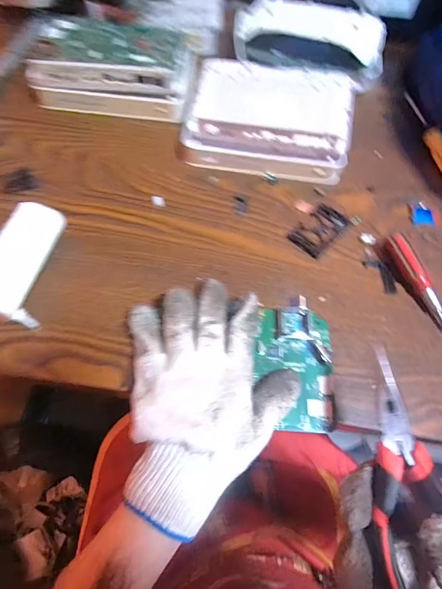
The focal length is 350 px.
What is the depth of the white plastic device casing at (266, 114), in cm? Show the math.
Edges: (188, 111), (351, 135)
Real size ≈ 19.5 cm
Apparent size = √((351 − 188)² + (135 − 111)²) = 165 px
Depth = focal length × real size ÷ apparent size = 350 × 19.5 ÷ 165 = 41.4 cm
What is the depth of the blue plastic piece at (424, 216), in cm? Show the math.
Edges: (411, 218), (434, 218)
Real size ≈ 2.6 cm
Apparent size = 434 − 411 = 23 px
Depth = focal length × real size ÷ apparent size = 350 × 2.6 ÷ 23 = 39.6 cm
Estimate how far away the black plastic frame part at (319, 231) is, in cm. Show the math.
Edges: (299, 248), (338, 210)
Real size ≈ 5.8 cm
Apparent size = √((338 − 299)² + (248 − 210)²) = 54 px
Depth = focal length × real size ÷ apparent size = 350 × 5.8 ÷ 54 = 37.6 cm
